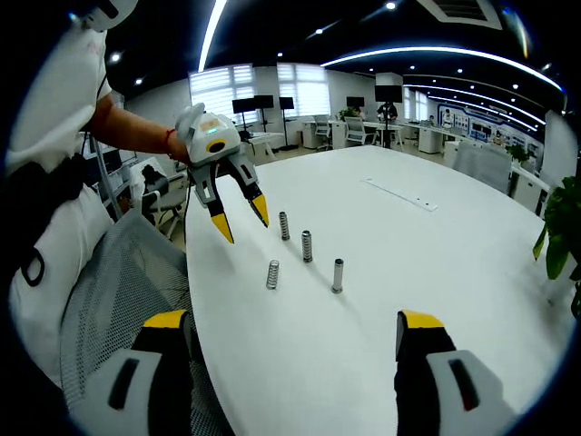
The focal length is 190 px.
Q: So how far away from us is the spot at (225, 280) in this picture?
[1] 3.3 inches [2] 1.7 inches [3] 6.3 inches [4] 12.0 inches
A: 4
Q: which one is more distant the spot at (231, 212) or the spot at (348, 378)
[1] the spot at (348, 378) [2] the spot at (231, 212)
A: 2
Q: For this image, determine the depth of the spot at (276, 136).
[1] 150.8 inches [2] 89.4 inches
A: 2
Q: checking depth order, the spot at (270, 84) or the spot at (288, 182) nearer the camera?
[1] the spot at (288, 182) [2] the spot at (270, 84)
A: 1
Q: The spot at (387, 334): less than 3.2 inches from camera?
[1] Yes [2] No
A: 2
